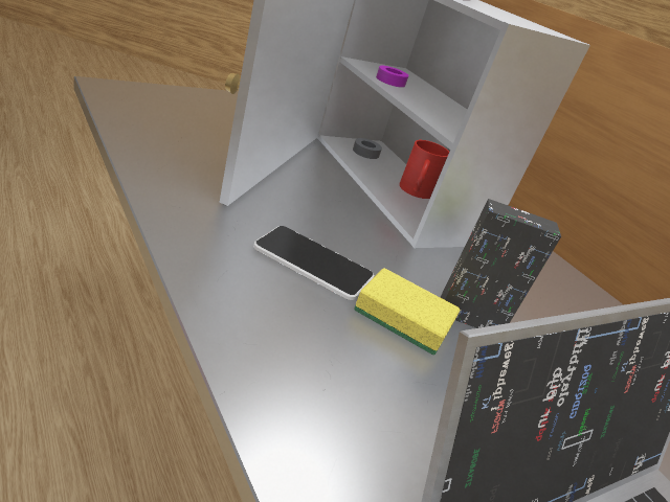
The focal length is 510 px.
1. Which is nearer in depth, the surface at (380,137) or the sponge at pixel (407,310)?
Comparing how far the surface at (380,137) and the sponge at pixel (407,310) are from the camera, the nearer is the sponge at pixel (407,310).
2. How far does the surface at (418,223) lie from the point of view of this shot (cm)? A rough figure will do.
The distance from the camera to the surface at (418,223) comes out to 86 cm.
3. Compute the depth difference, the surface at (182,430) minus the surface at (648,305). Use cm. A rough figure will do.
Relative to the camera, the surface at (182,430) is deeper than the surface at (648,305) by 93 cm.
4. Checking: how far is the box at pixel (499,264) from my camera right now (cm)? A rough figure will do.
The box at pixel (499,264) is at a depth of 62 cm.
